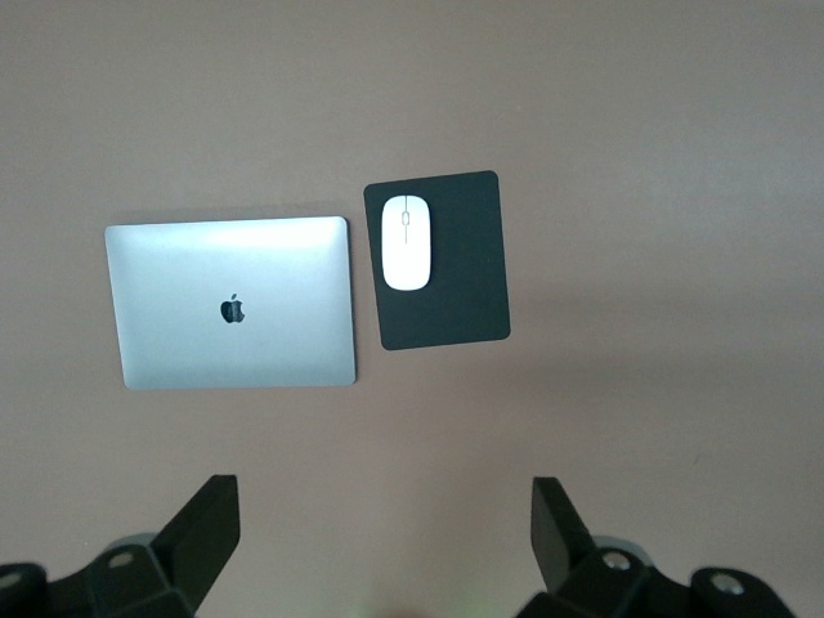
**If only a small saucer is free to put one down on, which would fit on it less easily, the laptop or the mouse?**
the laptop

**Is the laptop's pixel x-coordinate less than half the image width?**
yes

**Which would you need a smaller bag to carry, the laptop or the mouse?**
the mouse

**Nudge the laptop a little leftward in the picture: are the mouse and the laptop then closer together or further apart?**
further apart

